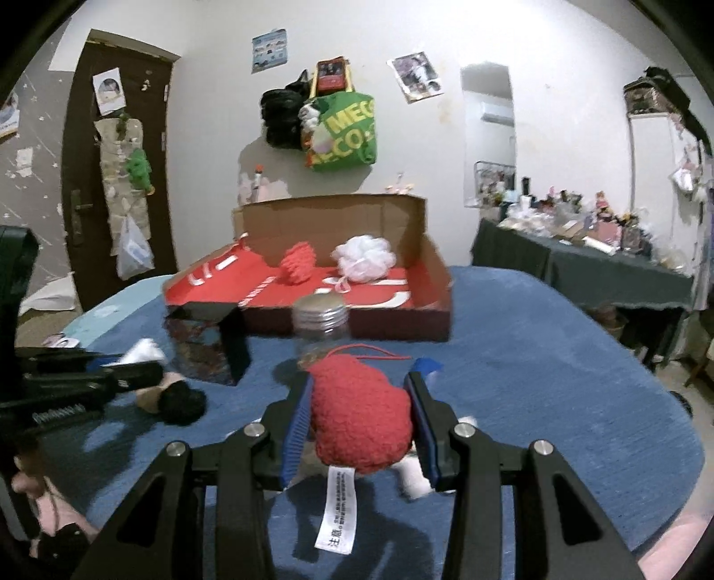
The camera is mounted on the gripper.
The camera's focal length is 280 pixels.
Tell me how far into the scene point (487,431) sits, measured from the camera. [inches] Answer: About 6.6 inches.
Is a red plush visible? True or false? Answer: True
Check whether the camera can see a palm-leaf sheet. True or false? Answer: False
